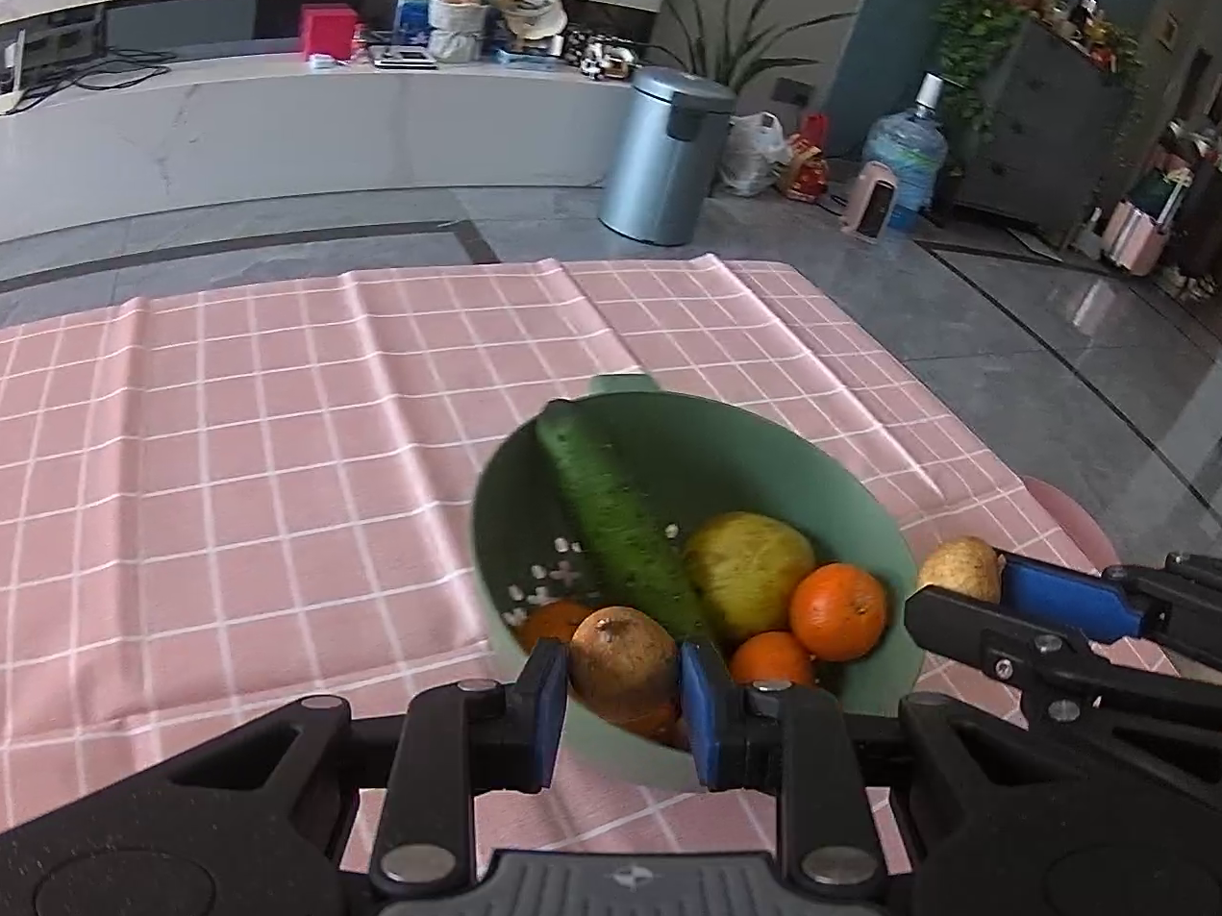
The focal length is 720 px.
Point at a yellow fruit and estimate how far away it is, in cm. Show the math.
Position in the image: (749, 563)
Opposite edges: (727, 513), (784, 629)
Size in the image = √((784 - 727)² + (629 - 513)²) = 129 px
Physical size ≈ 5.9 cm
Depth = focal length × physical size / size in the image = 720 × 5.9 / 129 = 32.9 cm
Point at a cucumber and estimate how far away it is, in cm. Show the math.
Position in the image: (641, 572)
Opposite edges: (582, 541), (650, 509)
Size in the image = √((650 - 582)² + (541 - 509)²) = 75 px
Physical size ≈ 3.2 cm
Depth = focal length × physical size / size in the image = 720 × 3.2 / 75 = 30.7 cm
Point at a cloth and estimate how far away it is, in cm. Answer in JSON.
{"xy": [139, 524], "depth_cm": 30.3}
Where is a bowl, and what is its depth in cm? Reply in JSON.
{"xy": [701, 459], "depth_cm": 36.3}
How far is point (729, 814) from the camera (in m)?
0.283
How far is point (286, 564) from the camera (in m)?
0.316
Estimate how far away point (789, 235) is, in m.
1.926
